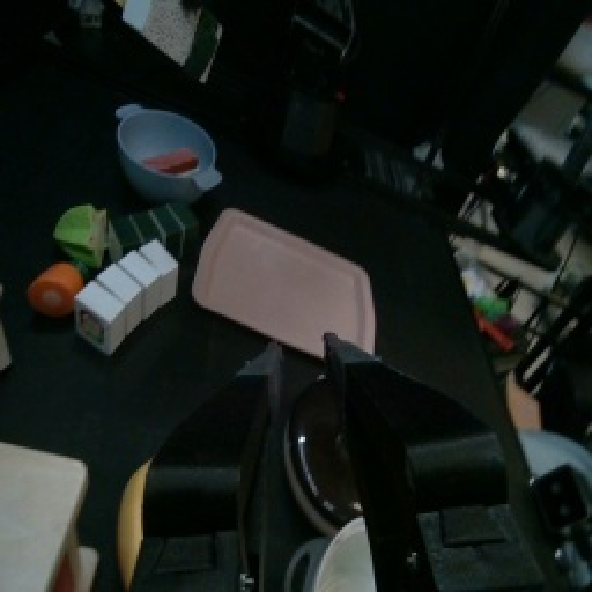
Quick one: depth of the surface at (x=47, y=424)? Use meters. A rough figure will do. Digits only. 0.27
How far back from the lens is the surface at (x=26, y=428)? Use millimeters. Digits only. 266
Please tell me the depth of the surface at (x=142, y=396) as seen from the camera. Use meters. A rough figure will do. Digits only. 0.31
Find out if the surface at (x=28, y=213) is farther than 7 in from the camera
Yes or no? yes
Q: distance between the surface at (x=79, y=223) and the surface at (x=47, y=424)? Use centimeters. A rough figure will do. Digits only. 13
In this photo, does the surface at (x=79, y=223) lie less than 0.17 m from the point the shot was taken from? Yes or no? no
